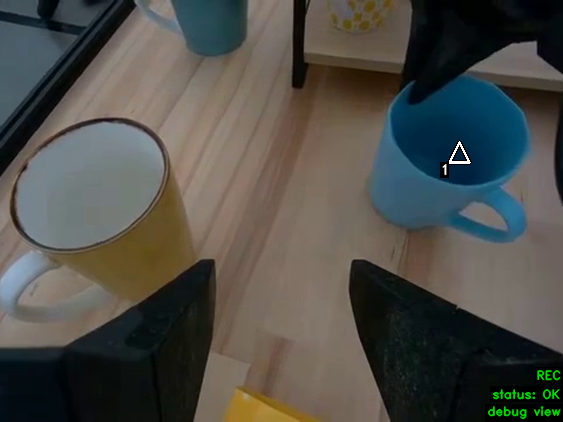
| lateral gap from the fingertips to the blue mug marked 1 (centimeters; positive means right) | 14.9 |
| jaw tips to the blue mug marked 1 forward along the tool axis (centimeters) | 19.9 |
